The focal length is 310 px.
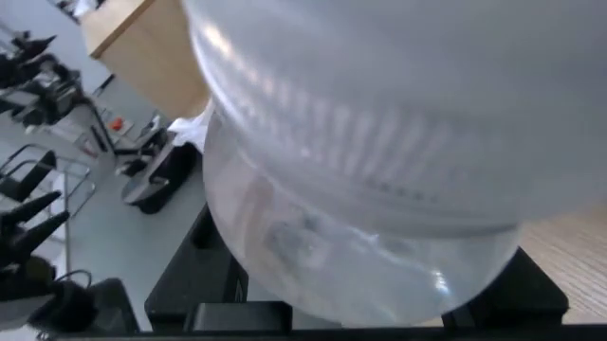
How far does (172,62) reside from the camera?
87.3 centimetres

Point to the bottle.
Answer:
(380,142)

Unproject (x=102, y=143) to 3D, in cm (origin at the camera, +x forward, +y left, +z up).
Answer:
(204.2, 133.6, 16.9)

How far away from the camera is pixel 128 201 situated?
6.479ft

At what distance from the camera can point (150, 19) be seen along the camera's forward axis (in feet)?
2.63

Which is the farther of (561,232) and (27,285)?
(27,285)

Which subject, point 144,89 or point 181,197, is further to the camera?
point 181,197

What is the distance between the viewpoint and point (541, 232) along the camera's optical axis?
0.31m

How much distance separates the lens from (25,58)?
172.8cm

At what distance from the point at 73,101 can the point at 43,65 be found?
1.028 ft

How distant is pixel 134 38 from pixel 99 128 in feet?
4.74

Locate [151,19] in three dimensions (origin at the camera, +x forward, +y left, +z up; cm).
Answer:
(80.2, 39.8, 39.1)

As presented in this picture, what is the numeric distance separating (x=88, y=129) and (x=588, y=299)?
2322 millimetres

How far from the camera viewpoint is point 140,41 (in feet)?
2.66

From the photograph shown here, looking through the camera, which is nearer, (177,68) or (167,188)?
(177,68)

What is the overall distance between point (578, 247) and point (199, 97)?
91.2 cm

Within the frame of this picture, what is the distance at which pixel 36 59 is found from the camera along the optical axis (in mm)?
1788

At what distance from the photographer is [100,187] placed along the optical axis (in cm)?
269.3
